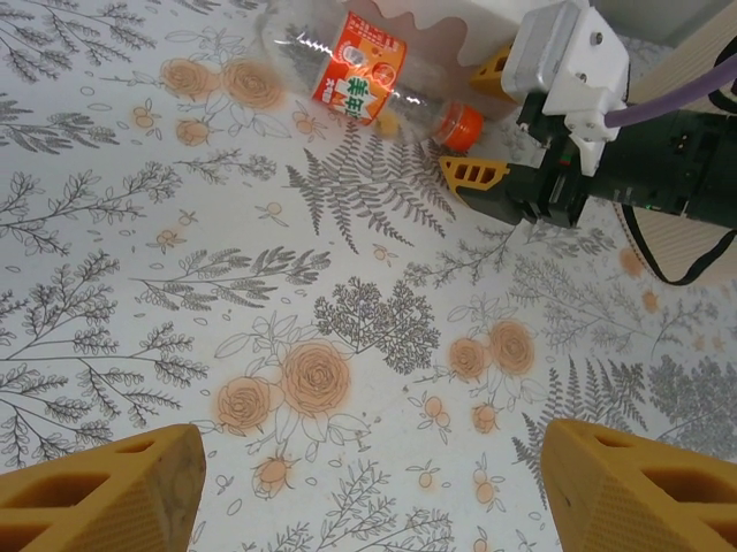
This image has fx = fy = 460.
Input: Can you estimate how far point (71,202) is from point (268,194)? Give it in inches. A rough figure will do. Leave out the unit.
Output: 4
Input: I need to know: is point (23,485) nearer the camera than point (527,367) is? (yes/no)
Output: yes
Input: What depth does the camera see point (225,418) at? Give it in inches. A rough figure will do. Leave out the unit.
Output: 9
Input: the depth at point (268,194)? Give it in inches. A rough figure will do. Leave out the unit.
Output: 11
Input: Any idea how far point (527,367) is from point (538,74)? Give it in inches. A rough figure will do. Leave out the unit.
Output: 8
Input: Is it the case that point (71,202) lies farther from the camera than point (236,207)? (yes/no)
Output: no
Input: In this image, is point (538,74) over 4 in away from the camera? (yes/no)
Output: yes
